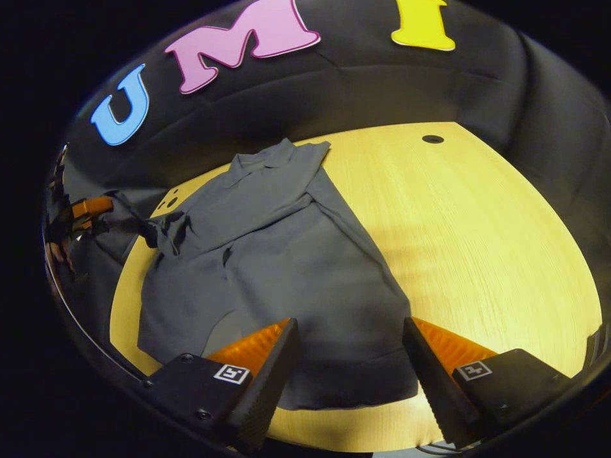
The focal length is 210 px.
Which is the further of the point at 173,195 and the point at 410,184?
the point at 173,195

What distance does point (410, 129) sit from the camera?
1.569ft

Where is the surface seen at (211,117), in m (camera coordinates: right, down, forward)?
(-0.289, -0.358, 0.469)

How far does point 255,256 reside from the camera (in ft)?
0.974

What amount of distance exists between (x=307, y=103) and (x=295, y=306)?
1.778ft

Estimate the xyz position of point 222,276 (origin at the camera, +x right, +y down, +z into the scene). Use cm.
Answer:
(-13.1, 8.0, 29.2)

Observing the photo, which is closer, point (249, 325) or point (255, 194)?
point (249, 325)

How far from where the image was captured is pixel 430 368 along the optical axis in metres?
0.065

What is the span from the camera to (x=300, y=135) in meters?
0.581

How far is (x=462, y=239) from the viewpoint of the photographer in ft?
0.698

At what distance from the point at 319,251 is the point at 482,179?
335 mm

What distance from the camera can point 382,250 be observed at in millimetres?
250

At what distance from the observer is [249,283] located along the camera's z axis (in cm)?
25.8

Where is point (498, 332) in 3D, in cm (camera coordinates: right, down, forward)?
(19.5, 12.7, 11.6)

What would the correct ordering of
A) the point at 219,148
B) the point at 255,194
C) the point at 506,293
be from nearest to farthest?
the point at 506,293 < the point at 255,194 < the point at 219,148

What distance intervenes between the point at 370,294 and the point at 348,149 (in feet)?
1.334

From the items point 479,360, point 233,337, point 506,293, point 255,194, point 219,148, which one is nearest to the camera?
point 479,360

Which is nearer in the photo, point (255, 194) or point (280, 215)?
point (280, 215)

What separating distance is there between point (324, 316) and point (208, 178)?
648mm

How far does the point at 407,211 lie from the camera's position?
0.280 metres

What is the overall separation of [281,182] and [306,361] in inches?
14.44

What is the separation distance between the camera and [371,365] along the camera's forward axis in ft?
0.507

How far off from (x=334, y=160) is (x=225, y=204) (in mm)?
277
